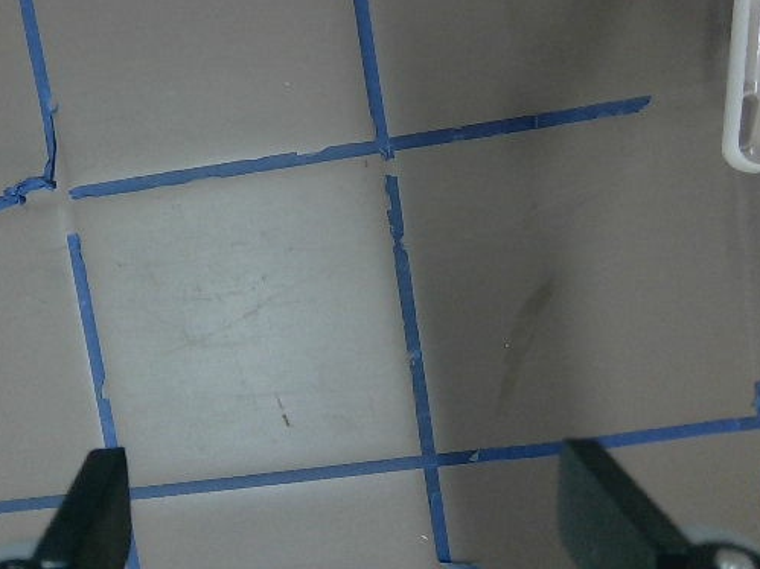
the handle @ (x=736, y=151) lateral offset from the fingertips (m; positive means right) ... 0.241
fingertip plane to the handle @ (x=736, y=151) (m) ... 0.249
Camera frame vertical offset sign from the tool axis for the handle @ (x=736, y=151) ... up
